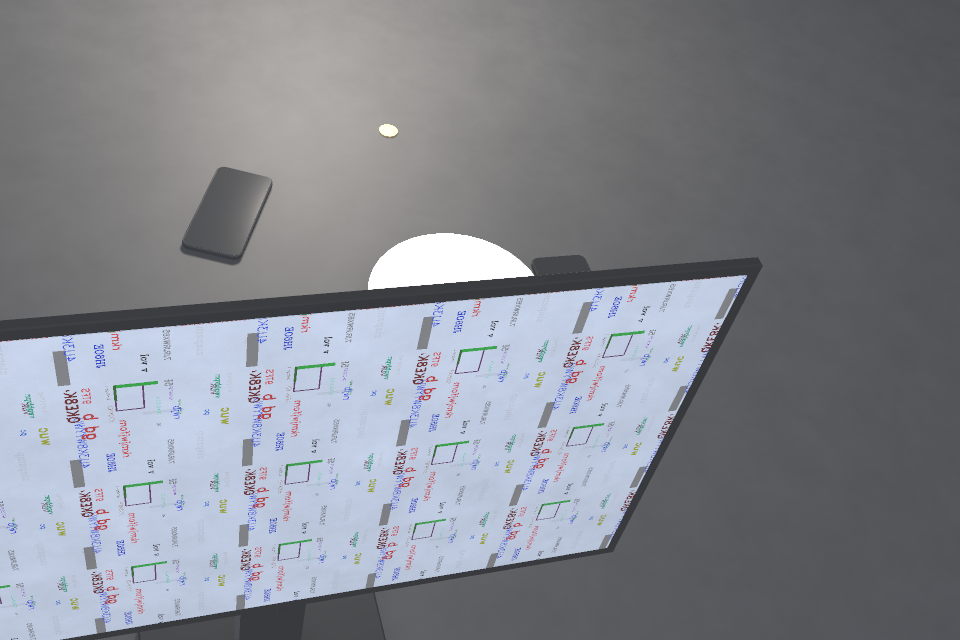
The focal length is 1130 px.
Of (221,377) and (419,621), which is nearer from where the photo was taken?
(221,377)

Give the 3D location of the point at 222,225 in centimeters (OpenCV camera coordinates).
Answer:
(-31.5, -11.5, 137.5)

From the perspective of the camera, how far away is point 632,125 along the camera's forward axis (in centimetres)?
167.3

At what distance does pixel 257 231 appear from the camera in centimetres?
139.0

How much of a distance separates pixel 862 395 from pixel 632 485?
1.888ft

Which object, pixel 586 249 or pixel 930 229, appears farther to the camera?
pixel 930 229

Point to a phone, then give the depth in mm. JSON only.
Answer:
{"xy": [227, 213], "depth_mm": 1390}

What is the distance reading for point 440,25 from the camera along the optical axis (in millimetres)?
1755

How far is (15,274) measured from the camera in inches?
50.28

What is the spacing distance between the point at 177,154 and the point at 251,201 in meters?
0.131

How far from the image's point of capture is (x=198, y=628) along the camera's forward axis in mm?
1030

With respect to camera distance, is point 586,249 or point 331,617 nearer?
point 331,617

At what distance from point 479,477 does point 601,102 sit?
3.188ft

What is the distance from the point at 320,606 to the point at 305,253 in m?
0.477

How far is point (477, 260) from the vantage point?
1.411m

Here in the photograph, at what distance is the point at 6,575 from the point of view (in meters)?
0.779

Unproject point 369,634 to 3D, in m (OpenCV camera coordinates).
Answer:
(-0.104, 0.295, 1.056)

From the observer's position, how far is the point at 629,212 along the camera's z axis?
154.0 cm
